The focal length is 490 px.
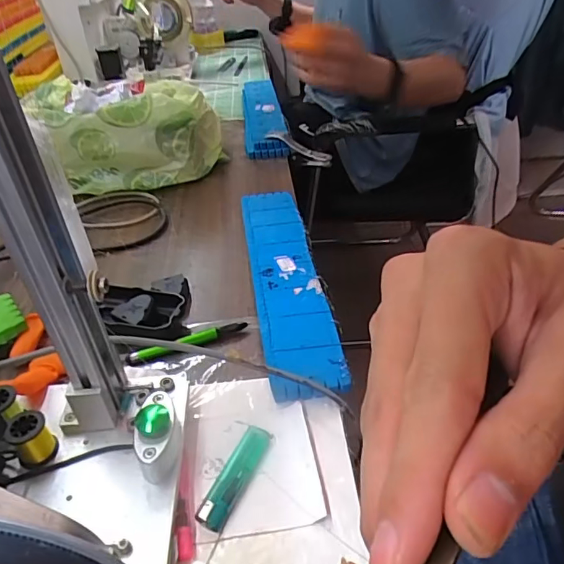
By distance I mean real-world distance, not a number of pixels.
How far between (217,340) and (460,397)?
1.197 feet

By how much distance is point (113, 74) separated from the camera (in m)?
1.020

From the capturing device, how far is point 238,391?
41.7 centimetres

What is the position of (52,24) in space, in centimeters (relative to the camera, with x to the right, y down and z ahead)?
(-45.0, -50.4, 95.1)

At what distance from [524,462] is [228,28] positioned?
1.496 m

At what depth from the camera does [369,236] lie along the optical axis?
167.8cm

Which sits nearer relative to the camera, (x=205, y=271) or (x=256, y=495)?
(x=256, y=495)

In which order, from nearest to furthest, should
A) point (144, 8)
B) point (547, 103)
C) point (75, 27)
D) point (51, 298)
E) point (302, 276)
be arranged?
point (51, 298) → point (302, 276) → point (75, 27) → point (144, 8) → point (547, 103)

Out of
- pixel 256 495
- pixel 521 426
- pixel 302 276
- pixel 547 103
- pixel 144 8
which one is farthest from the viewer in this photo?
pixel 547 103

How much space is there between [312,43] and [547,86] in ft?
3.646

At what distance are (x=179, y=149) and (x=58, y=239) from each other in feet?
1.476

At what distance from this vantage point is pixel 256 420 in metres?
0.394

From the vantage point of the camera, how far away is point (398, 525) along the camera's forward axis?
0.340 ft

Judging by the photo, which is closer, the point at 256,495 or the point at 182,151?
the point at 256,495

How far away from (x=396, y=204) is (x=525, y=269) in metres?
1.039

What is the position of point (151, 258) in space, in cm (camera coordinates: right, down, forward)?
(-15.8, -2.8, 58.9)

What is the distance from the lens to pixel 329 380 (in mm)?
407

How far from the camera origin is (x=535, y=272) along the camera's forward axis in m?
0.136

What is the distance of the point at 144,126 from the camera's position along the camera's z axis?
69.4 centimetres

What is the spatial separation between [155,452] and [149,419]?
0.085 ft

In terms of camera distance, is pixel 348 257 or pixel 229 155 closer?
pixel 229 155

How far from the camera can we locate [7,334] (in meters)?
0.455

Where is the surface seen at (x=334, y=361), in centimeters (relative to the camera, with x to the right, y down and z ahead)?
(4.6, 7.0, 42.5)
